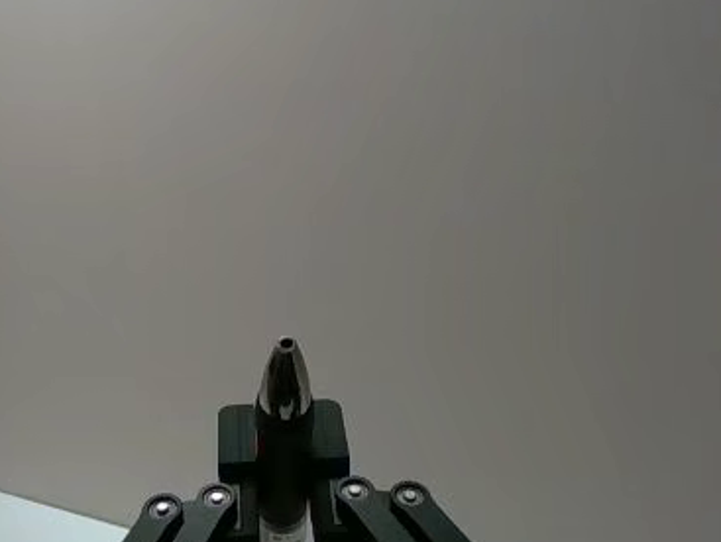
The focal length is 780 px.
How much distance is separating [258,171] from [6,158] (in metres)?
0.263

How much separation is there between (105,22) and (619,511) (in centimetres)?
50.8

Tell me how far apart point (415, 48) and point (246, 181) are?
0.562 feet

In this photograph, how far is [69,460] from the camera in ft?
2.462

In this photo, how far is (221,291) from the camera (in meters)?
0.630

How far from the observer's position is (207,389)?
2.175ft

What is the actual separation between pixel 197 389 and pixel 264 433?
1.748 feet

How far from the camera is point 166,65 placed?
1.908ft

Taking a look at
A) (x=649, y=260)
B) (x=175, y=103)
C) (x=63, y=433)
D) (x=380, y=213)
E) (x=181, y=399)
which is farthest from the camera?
(x=63, y=433)

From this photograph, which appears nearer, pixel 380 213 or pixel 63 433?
pixel 380 213

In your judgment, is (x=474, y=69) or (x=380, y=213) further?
(x=380, y=213)

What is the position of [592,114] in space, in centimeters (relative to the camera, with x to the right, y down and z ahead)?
(13.3, -9.2, 46.2)

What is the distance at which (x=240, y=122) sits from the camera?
1.902 ft

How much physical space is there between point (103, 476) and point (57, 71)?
385 millimetres

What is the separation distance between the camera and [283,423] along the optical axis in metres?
0.152

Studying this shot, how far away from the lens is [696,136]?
0.440 meters

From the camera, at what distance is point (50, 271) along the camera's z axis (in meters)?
0.691

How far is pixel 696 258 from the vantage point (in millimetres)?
456

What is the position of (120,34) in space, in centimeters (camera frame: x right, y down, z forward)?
(-19.2, -19.0, 58.8)

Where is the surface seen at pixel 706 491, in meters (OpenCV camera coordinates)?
(0.197, 0.126, 0.488)

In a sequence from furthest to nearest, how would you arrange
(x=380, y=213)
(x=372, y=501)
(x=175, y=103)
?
(x=175, y=103), (x=380, y=213), (x=372, y=501)

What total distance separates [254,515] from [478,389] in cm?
40.5
